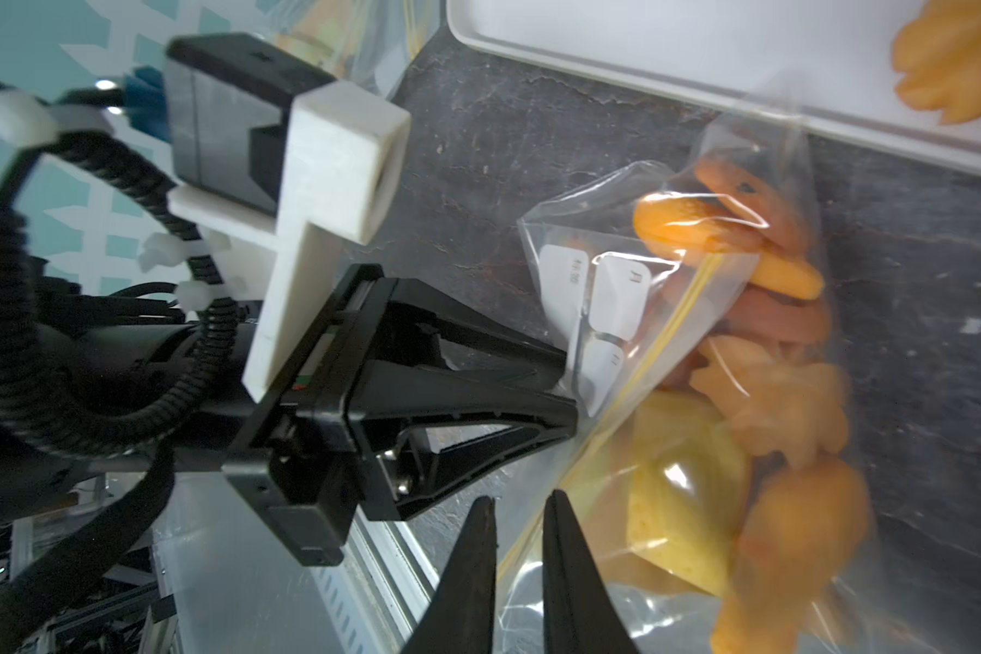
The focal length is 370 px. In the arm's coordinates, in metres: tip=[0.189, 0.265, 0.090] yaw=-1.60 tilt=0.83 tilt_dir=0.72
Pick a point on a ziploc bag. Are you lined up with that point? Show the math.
Ziploc bag: pixel (710, 478)
Where the gripper would land if lowered vertically: (628, 459)
Gap right in the picture: about 0.038 m
Gap up in the picture: about 0.007 m (as if seen from straight overhead; perspective puts the point's pixel below the landing spot)
Picture right, in the arm's axes = (cos(yaw), sin(yaw)) = (cos(-1.60), sin(-1.60)) = (-0.029, -1.000)
Picture up, in the arm's axes = (-sin(yaw), cos(yaw)) = (1.000, -0.029)
Move = gap right * picture right + gap up * picture up = 0.038 * (-0.029, -1.000) + 0.007 * (1.000, -0.029) = (0.006, -0.038) m
Target = tip + move = (0.189, 0.265) + (0.006, -0.038) = (0.195, 0.227) m
Length of the move = sqrt(0.006^2 + (-0.038)^2) = 0.038 m
Lined up (within 0.02 m)? 0.038 >= 0.02, so no
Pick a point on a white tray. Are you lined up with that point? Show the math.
White tray: pixel (695, 50)
Where the gripper would land if lowered vertically: (628, 459)
Gap right in the picture: about 0.035 m
Gap up in the picture: about 0.158 m
Picture right, in the arm's axes = (cos(yaw), sin(yaw)) = (cos(-1.60), sin(-1.60)) = (-0.029, -1.000)
Picture up, in the arm's axes = (-sin(yaw), cos(yaw)) = (1.000, -0.029)
Move = gap right * picture right + gap up * picture up = 0.035 * (-0.029, -1.000) + 0.158 * (1.000, -0.029) = (0.157, -0.040) m
Target = tip + move = (0.189, 0.265) + (0.157, -0.040) = (0.346, 0.225) m
Length of the move = sqrt(0.157^2 + (-0.040)^2) = 0.162 m
Lined up (within 0.02 m)? 0.162 >= 0.02, so no
